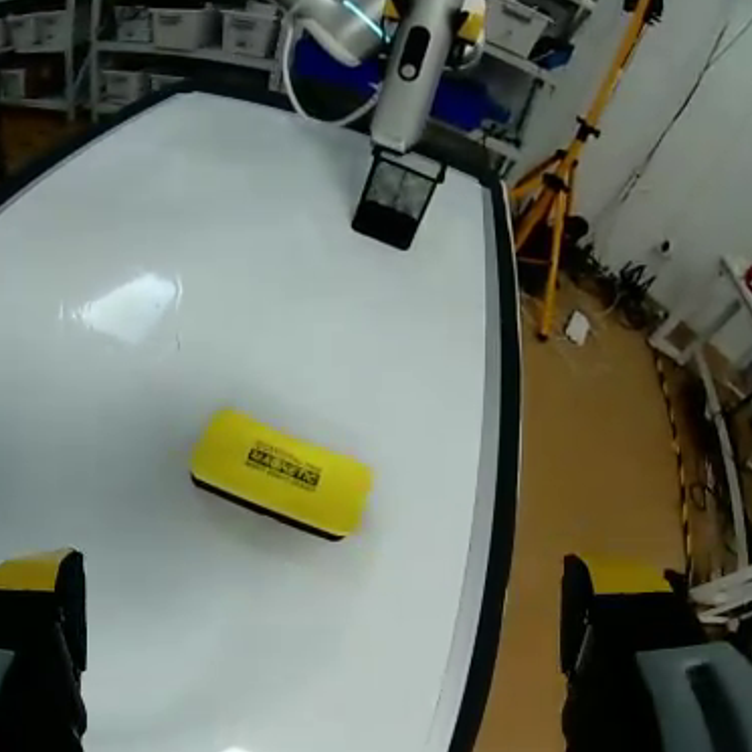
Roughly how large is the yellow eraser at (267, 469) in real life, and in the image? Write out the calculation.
Actual span ≈ 11.0 cm
Endpoints: (198, 441), (363, 509)
Span in the image = √((363 − 198)² + (509 − 441)²) = 178 px
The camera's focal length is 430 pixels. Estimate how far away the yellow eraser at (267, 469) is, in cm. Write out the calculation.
Distance = focal length × actual span ÷ span in the image = 430 × 11.0 ÷ 178 = 26.6 cm
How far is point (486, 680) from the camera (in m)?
0.22
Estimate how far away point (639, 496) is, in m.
1.33
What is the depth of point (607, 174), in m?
1.86
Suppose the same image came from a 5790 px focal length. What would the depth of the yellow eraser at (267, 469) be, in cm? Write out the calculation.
Distance = focal length × actual span ÷ span in the image = 5790 × 11.0 ÷ 178 = 357.8 cm
